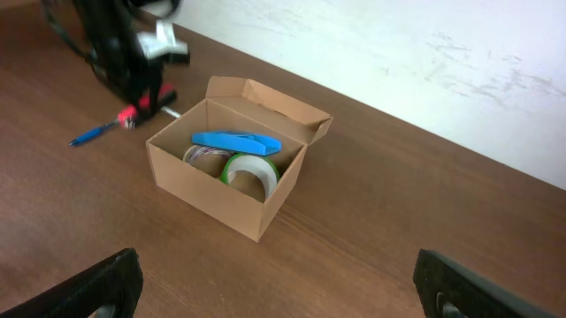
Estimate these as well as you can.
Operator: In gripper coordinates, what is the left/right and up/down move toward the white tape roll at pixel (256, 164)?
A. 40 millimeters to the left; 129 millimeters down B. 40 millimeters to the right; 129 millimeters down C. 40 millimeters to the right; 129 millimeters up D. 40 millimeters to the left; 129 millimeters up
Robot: A
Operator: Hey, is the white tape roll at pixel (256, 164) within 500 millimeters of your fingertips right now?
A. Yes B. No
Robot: A
